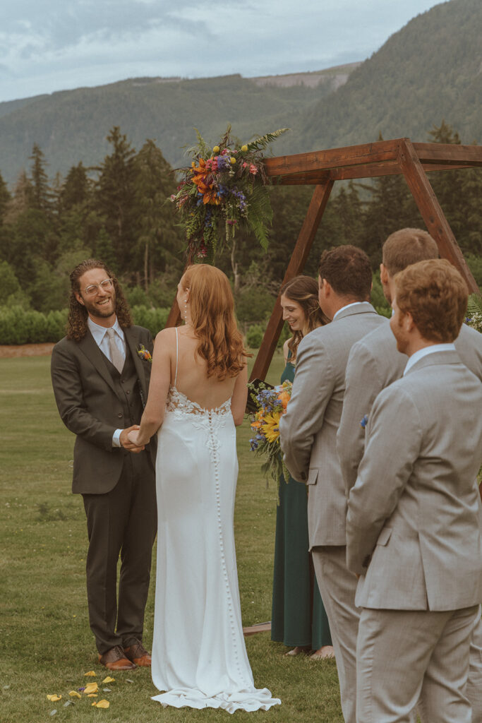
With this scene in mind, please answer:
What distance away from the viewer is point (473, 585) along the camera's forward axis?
8.64 ft

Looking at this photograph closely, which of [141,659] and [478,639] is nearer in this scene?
[478,639]

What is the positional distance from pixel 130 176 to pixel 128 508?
76.8 m

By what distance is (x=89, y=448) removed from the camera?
16.8ft

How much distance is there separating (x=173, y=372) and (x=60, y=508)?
669cm

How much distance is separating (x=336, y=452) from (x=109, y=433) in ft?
6.76

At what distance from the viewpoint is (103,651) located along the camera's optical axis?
5141 mm

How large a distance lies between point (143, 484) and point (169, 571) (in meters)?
0.78

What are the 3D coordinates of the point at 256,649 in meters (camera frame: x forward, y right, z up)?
(5.50, 0.10, -1.81)

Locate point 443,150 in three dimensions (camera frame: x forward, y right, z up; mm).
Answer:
(5156, 1195, 1247)

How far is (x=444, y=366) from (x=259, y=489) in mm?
9826

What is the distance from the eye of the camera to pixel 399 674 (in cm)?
261

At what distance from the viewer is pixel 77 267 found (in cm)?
525

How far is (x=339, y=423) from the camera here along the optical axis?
3631 millimetres

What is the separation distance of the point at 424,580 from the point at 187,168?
3.97 m

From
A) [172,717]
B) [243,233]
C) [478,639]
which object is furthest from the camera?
[243,233]

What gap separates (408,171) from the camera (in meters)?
4.85

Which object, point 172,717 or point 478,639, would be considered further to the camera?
point 172,717

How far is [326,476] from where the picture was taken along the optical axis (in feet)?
11.8

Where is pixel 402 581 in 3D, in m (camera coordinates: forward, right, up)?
(2.58, 0.48, -0.65)

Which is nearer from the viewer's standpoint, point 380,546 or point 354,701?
point 380,546

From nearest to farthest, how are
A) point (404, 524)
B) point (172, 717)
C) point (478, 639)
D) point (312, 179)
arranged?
point (404, 524)
point (478, 639)
point (172, 717)
point (312, 179)

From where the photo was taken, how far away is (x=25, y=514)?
10.2 meters
